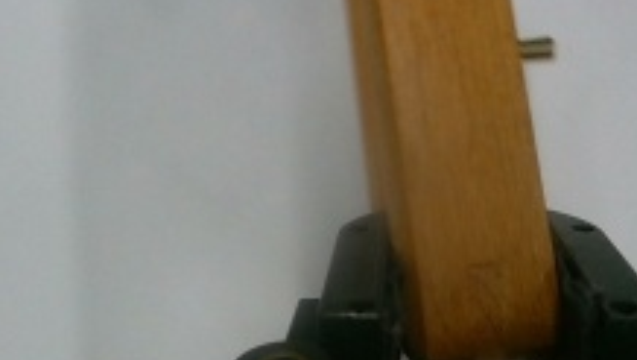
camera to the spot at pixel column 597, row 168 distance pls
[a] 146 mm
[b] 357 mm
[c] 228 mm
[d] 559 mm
c
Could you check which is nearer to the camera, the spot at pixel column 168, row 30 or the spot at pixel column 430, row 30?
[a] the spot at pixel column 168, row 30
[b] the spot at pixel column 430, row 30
b
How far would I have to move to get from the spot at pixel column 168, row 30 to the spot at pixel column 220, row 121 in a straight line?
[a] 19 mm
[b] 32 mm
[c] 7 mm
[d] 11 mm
b
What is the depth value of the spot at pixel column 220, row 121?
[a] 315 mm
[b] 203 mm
b
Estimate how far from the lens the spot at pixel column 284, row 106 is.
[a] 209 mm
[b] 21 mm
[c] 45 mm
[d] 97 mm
a
